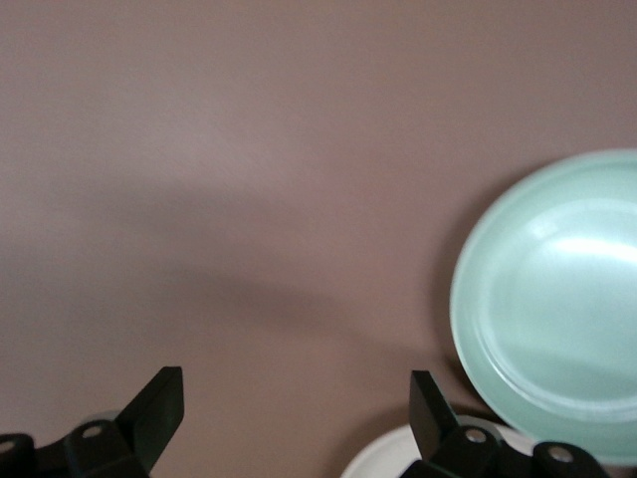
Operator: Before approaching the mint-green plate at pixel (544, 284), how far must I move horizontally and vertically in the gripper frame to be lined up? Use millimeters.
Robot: 164mm right, 25mm up
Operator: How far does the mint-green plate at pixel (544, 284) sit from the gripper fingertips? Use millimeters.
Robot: approximately 194mm
